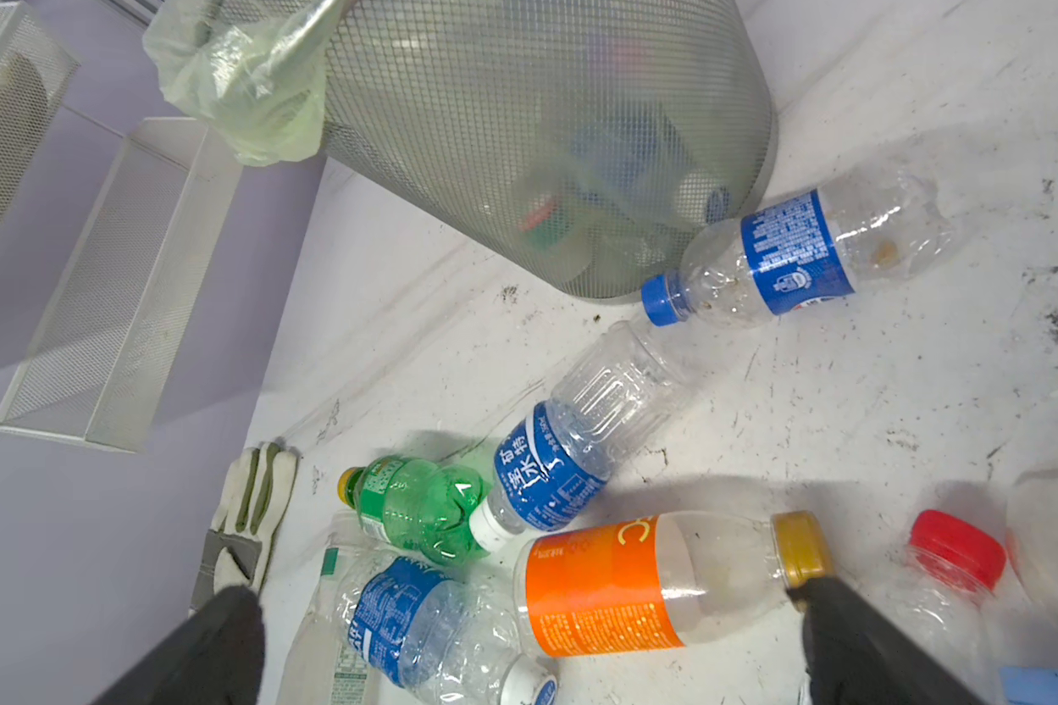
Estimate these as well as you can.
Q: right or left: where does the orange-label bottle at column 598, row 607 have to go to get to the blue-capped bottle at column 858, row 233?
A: Right
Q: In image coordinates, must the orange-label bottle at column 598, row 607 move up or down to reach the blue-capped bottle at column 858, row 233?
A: Up
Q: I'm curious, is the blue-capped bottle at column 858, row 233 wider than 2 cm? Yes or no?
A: Yes
